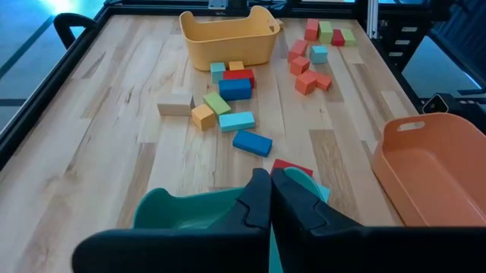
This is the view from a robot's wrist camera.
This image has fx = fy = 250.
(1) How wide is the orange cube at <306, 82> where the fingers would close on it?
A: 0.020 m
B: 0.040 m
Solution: B
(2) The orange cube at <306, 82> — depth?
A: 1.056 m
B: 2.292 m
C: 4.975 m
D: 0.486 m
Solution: D
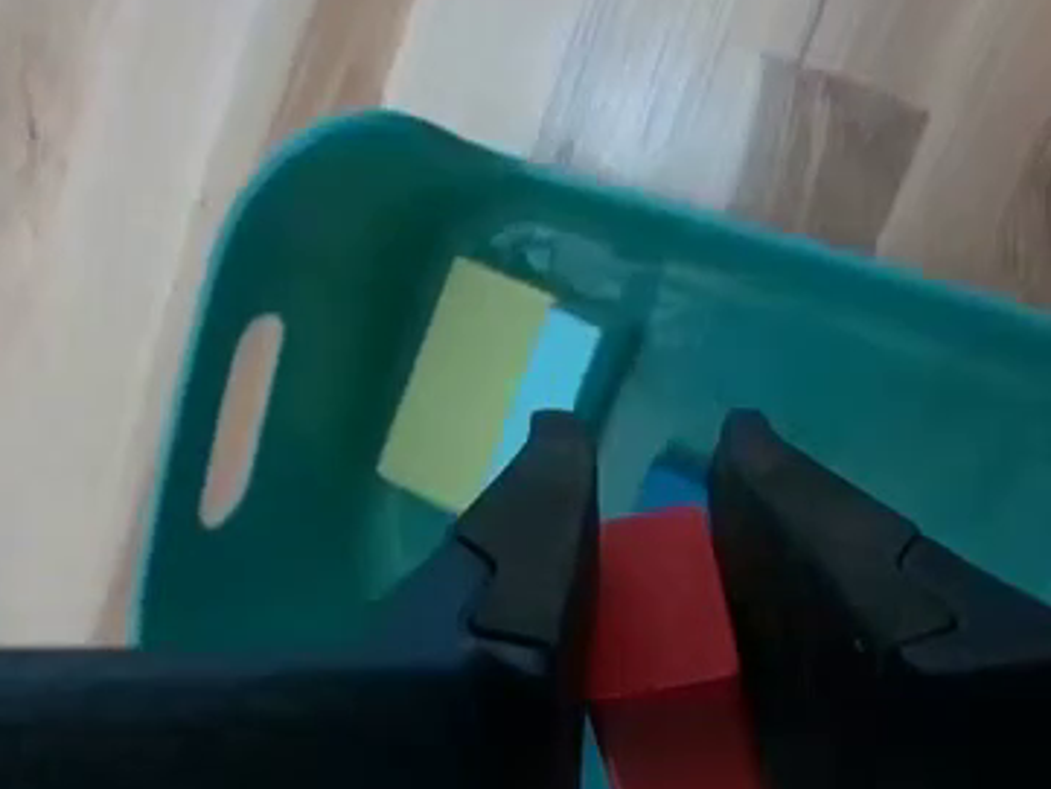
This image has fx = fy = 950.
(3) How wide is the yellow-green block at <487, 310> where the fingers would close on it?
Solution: 0.026 m
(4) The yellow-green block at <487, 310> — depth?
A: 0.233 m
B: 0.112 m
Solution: A
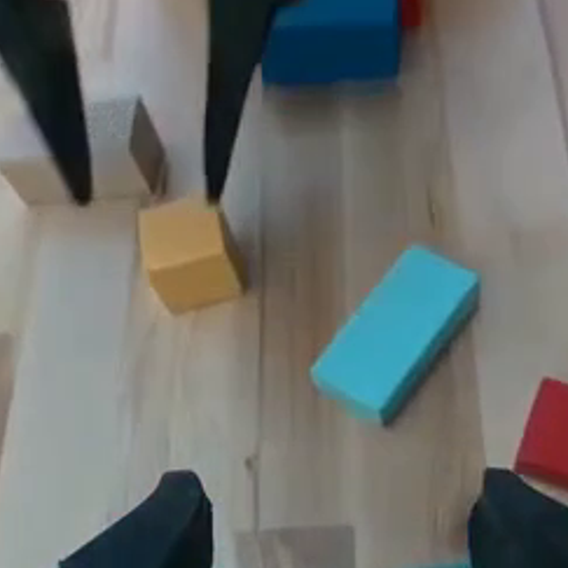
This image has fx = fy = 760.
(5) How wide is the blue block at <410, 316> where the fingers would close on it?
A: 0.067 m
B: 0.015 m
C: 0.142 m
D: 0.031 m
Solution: D
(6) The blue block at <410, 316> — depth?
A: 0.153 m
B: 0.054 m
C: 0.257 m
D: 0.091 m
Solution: C
